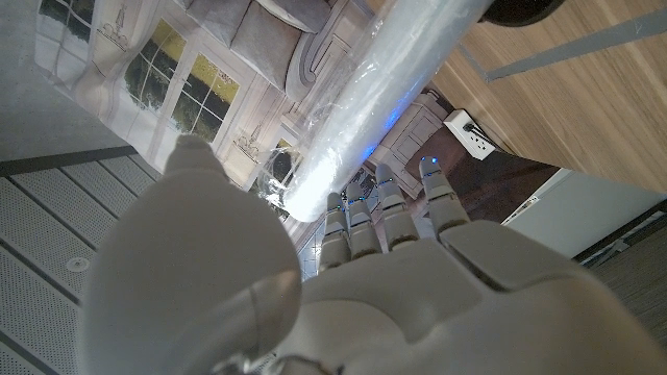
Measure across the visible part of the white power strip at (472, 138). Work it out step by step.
Physical size ≈ 14.9 cm
Opposite edges: (451, 113), (487, 155)
Apparent size = sqrt((487 - 451)^2 + (155 - 113)^2) = 55 px
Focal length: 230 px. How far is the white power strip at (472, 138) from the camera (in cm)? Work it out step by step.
Depth = focal length * physical size / apparent size = 230 * 14.9 / 55 = 62.3 cm
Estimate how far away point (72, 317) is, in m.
0.96
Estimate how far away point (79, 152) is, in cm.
143.8
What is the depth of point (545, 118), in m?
0.37
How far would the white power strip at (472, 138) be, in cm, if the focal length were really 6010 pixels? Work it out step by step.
Depth = focal length * physical size / apparent size = 6010 * 14.9 / 55 = 1628.2 cm
